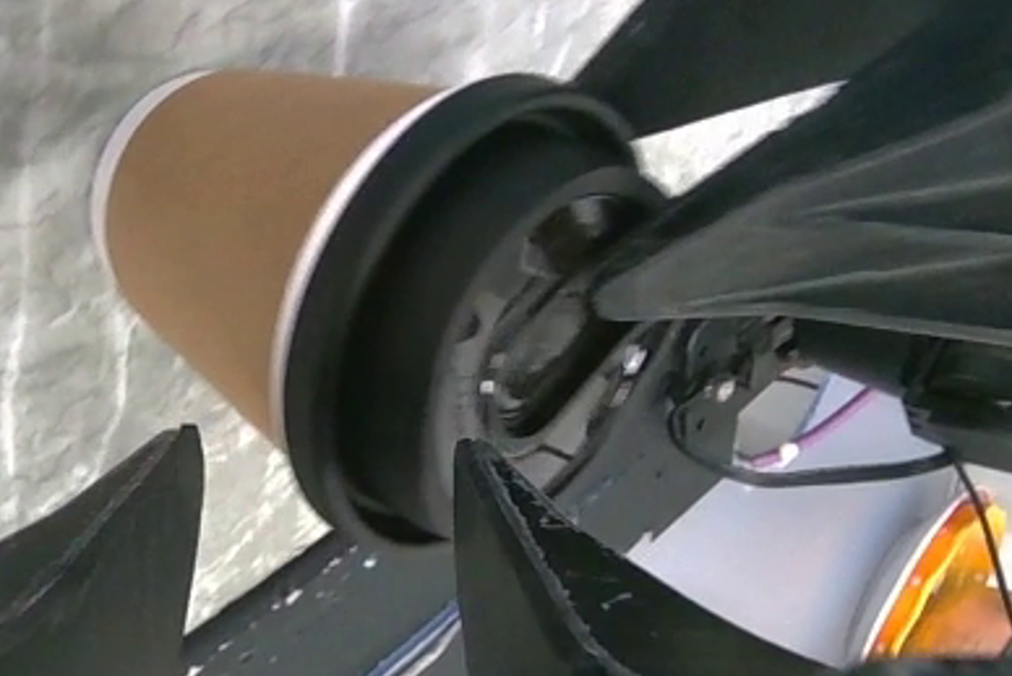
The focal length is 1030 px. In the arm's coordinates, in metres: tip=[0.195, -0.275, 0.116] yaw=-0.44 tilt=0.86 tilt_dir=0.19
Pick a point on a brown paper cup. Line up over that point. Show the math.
Brown paper cup: pixel (225, 178)
Where the gripper would land: (271, 425)
Offset right in the picture ≈ 0.018 m, after correcting for the viewing angle (in raw pixels, the point is left of the landing spot)
Offset up in the picture ≈ 0.028 m
Picture right, in the arm's axes = (cos(yaw), sin(yaw)) = (cos(-0.44), sin(-0.44)) = (0.905, -0.426)
Picture up, in the arm's axes = (-sin(yaw), cos(yaw)) = (0.426, 0.905)
Move = offset right · picture right + offset up · picture up = 0.018 · (0.905, -0.426) + 0.028 · (0.426, 0.905) = (0.028, 0.018) m
Target = tip + move = (0.195, -0.275) + (0.028, 0.018) = (0.223, -0.257) m
Distance to move = √(0.028² + 0.018²) = 0.033 m
Lined up already (within 0.02 m)? 0.033 ≥ 0.02, so no
